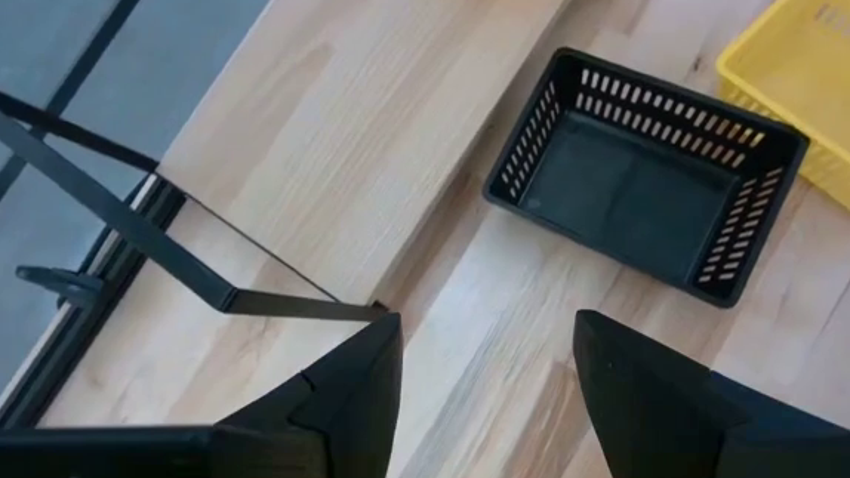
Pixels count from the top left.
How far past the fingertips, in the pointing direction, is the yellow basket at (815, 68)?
Approx. 10 inches.
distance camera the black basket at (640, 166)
About 13 inches.
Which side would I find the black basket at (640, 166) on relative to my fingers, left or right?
Right, as far as I can tell.
